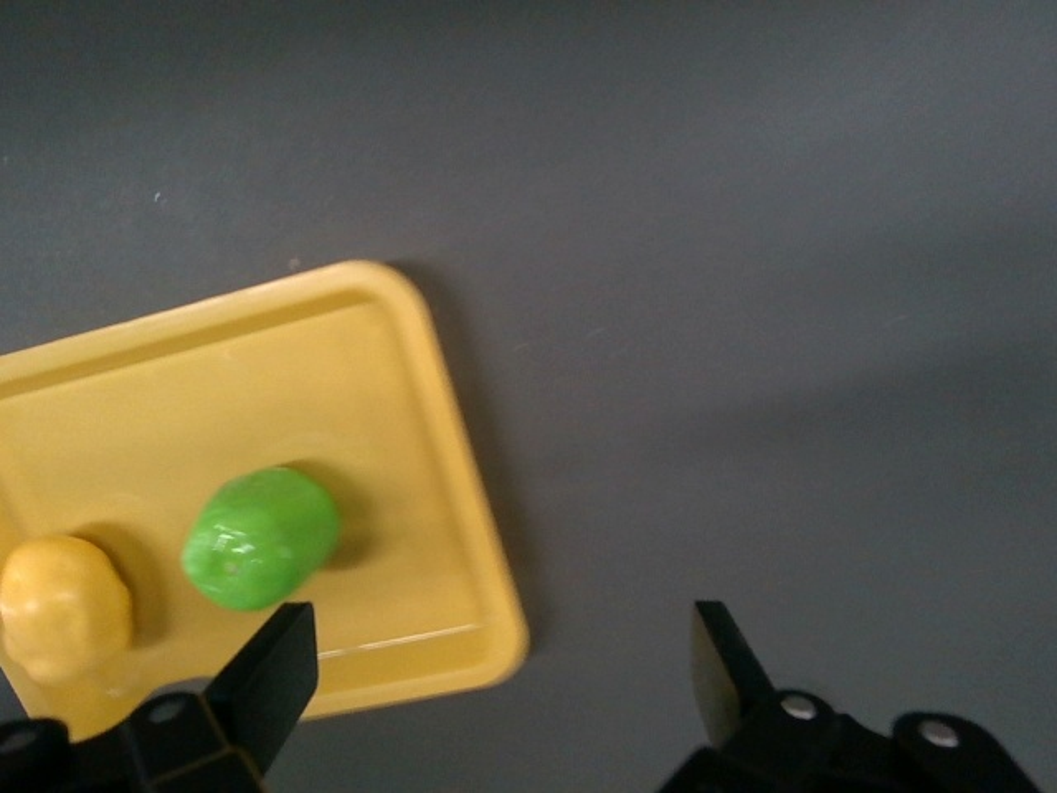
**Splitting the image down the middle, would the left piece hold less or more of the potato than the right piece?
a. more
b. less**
a.

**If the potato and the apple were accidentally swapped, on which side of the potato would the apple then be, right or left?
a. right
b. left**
b.

